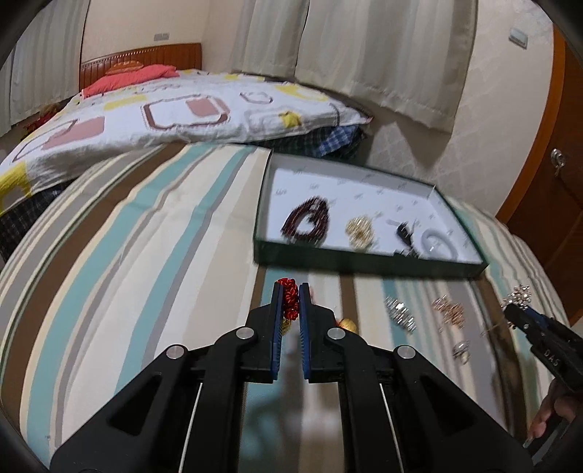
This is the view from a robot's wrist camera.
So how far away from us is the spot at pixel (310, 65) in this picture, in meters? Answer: It's 0.917 meters away.
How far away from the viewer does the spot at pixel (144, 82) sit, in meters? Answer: About 1.189 meters from the camera.
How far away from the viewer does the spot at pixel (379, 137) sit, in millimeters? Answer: 914 millimeters from the camera.
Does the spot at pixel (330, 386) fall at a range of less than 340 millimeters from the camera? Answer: yep
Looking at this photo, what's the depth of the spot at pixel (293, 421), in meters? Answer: Roughly 0.115 meters.
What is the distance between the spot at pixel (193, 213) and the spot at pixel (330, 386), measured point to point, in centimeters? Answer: They're about 23.1 centimeters apart.
